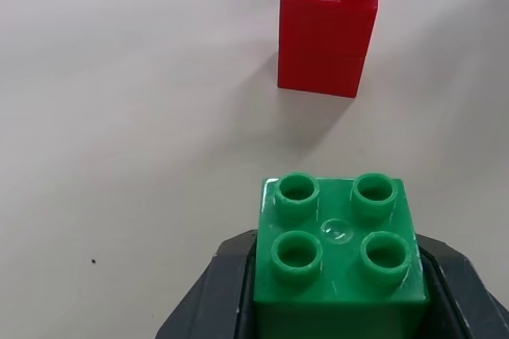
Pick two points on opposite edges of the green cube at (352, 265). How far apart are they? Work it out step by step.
True size ≈ 2.9 cm
Edges: (256, 273), (419, 260)
Size in pixels = √((419 − 256)² + (273 − 260)²) = 164 px
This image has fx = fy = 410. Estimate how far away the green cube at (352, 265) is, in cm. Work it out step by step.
Depth = focal length × true size ÷ size in pixels = 410 × 2.9 ÷ 164 = 7.2 cm
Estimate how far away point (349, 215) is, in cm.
7.9
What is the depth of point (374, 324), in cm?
7.4
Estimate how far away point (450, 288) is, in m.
0.07
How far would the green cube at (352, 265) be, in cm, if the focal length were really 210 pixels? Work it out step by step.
Depth = focal length × true size ÷ size in pixels = 210 × 2.9 ÷ 164 = 3.7 cm
